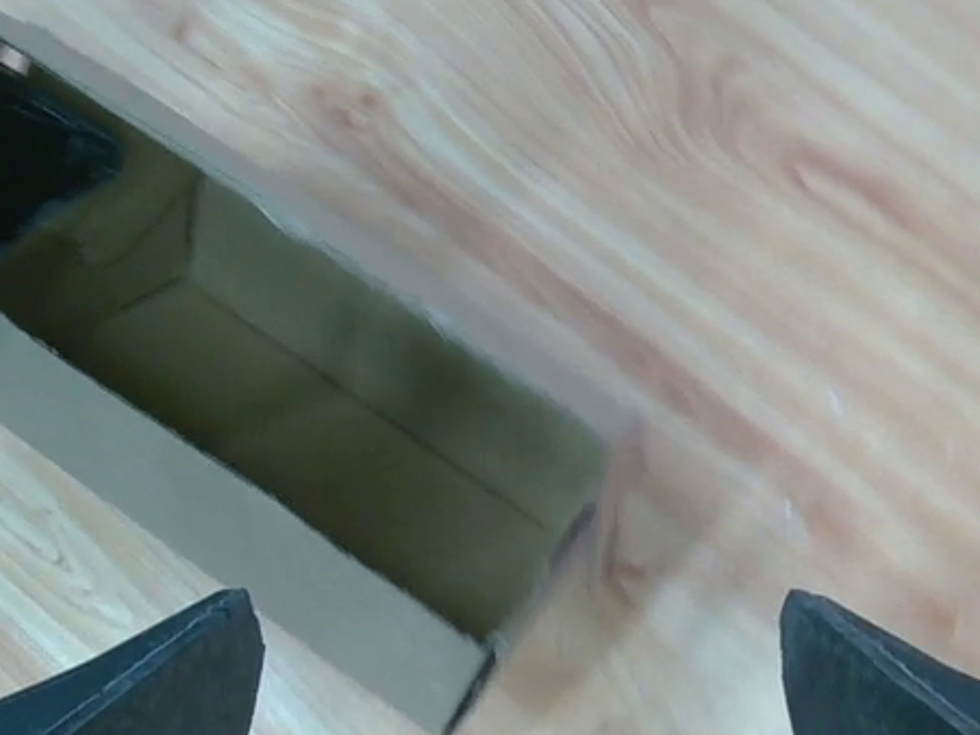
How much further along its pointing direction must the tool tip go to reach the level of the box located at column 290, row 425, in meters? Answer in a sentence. To be level with the box located at column 290, row 425, the gripper must still advance 0.149m.
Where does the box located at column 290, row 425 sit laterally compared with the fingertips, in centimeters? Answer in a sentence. The left/right gap between the gripper fingers and the box located at column 290, row 425 measures 7.6cm to the left.
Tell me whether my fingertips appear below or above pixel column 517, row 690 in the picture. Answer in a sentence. In the picture, the fingertips are above pixel column 517, row 690.
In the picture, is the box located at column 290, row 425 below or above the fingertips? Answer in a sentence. The box located at column 290, row 425 appears above the fingertips in the picture.
